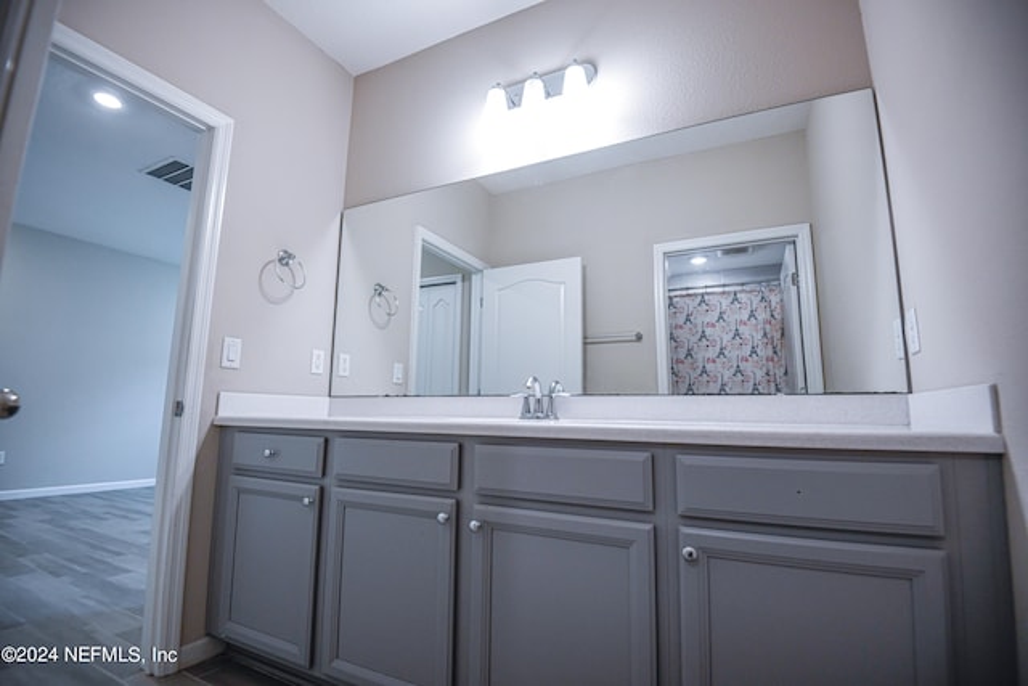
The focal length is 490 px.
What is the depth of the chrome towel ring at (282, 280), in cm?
207.5
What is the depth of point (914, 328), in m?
1.27
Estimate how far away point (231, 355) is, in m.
1.85
